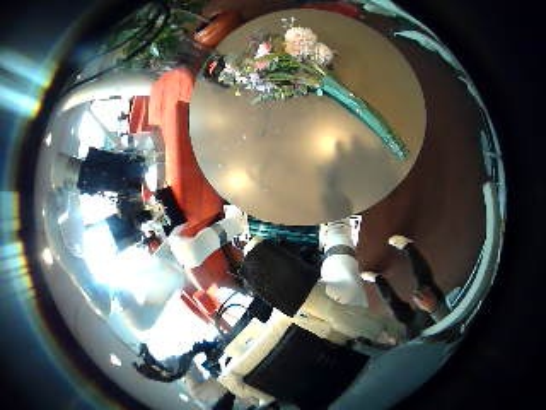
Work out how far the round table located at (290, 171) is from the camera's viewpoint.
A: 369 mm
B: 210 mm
A
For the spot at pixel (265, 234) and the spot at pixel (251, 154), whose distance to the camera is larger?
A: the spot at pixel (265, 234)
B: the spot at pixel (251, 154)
A
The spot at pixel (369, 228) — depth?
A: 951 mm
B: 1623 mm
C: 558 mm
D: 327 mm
A
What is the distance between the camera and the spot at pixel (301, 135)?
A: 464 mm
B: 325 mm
B
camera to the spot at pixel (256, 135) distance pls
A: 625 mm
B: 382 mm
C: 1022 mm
B
